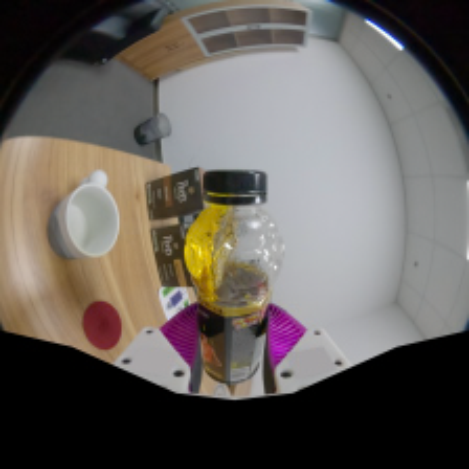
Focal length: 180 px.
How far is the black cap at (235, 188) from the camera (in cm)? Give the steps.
Physical span ≈ 1.7 cm
Edges: (235, 170), (235, 204)
Apparent span = 204 - 170 = 34 px
Depth = focal length × physical span / apparent span = 180 × 1.7 / 34 = 9.0 cm
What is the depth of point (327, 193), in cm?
145.6
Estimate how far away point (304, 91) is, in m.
1.285
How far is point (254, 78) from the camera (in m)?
1.333
